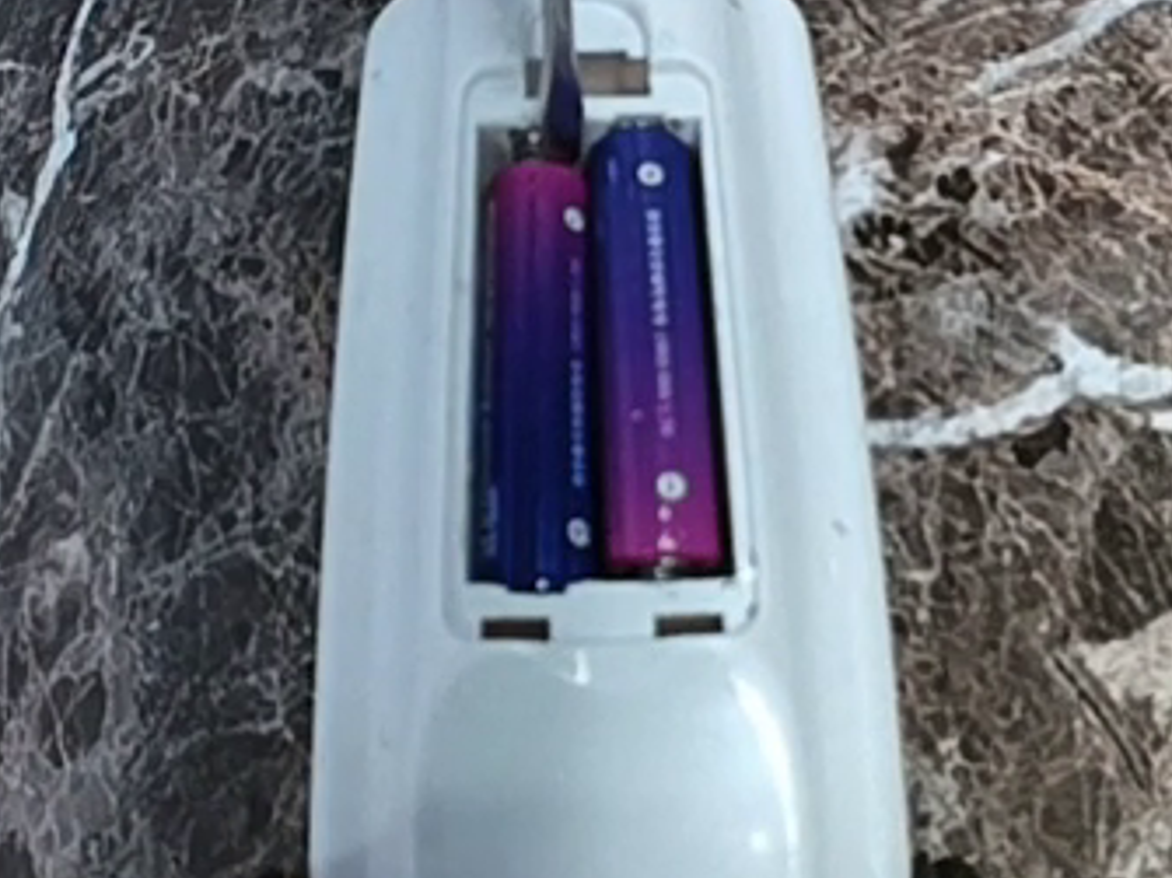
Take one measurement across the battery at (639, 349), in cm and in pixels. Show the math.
Real span ≈ 1.0 cm
Endpoints: (596, 351), (711, 346)
Apparent span = √((711 - 596)² + (351 - 346)²) = 115 px
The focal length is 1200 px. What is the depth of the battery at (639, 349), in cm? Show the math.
Distance = focal length · real span / apparent span = 1200 · 1.0 / 115 = 10.4 cm
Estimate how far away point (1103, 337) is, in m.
0.157
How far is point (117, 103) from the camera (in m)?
0.230
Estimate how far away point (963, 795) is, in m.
0.144
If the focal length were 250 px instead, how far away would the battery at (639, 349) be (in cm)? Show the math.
Distance = focal length · real span / apparent span = 250 · 1.0 / 115 = 2.2 cm
